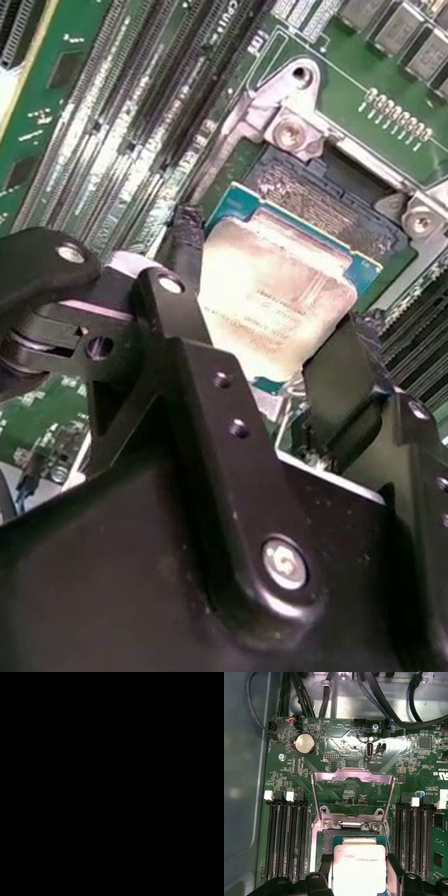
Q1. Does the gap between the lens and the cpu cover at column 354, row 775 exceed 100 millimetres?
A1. Yep.

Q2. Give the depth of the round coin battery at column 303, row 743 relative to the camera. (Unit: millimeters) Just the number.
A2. 189

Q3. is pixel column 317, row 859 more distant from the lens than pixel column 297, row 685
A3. Nope.

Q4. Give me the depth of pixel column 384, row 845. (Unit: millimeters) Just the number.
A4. 149

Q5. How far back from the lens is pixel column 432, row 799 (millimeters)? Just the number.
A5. 179

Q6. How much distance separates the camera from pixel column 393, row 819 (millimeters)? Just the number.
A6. 178

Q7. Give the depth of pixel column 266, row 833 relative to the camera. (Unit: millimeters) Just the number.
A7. 186

